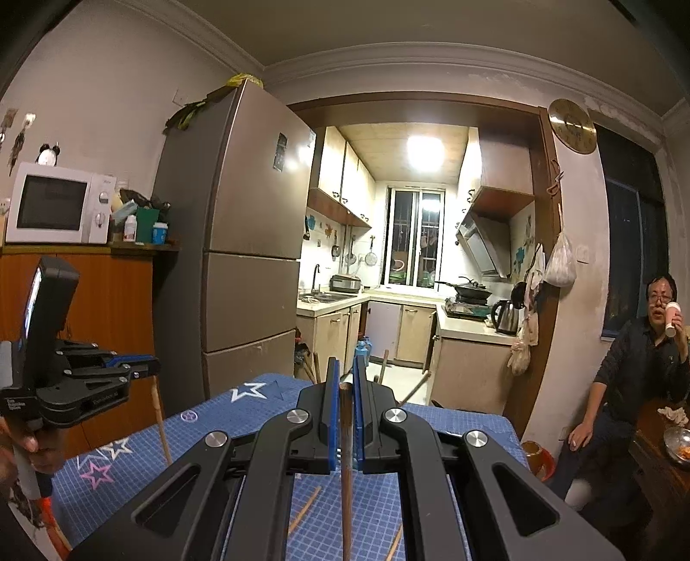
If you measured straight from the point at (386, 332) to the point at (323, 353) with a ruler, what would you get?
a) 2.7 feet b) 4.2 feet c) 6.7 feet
b)
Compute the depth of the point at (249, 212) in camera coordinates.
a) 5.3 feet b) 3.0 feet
b)
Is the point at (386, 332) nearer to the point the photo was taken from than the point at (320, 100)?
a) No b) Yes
a)
